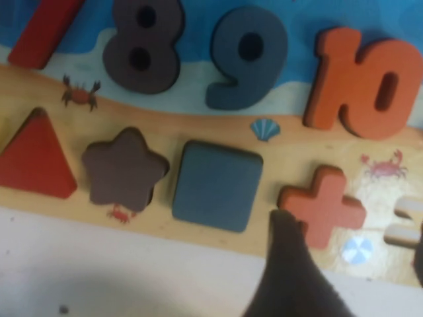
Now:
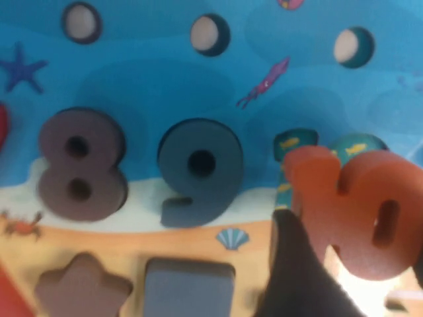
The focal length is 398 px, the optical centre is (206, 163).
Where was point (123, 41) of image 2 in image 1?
out of view
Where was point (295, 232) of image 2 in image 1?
on the gripper
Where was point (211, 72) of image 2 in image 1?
out of view
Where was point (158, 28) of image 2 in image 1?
out of view
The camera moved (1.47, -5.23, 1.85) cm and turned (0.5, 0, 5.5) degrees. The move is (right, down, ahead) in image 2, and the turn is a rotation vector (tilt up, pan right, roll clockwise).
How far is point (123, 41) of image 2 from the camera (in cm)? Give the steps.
Same point in image 1: out of view, so can't triangulate
Depth by eye ≈ 13.4 cm
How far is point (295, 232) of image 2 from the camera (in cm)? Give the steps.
Same point in image 1: it moves with the camera, so can't triangulate
Depth by eye ≈ 9.8 cm
